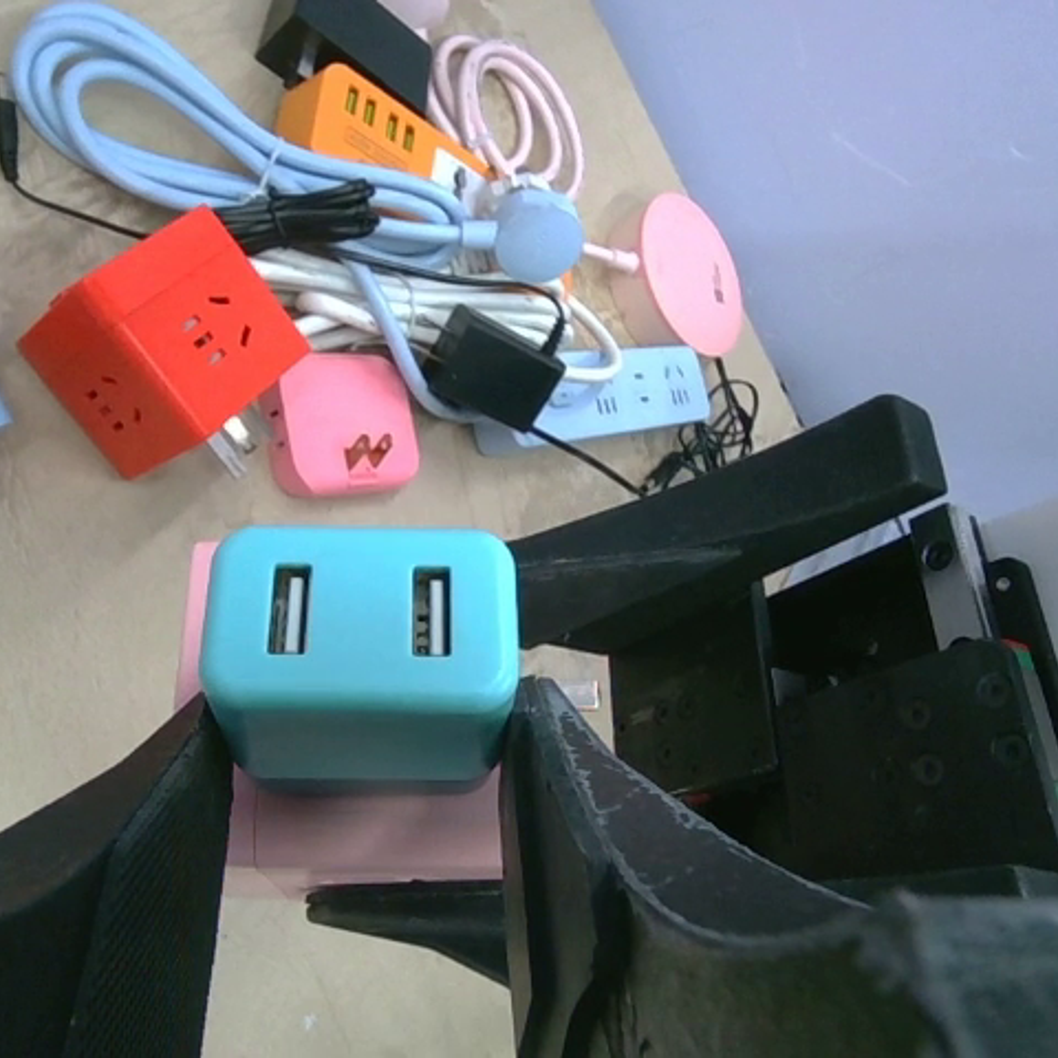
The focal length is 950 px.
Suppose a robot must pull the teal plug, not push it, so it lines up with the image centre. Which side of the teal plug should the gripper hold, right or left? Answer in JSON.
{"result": "right"}
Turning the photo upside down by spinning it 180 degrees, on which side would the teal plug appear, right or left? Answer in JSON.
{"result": "right"}
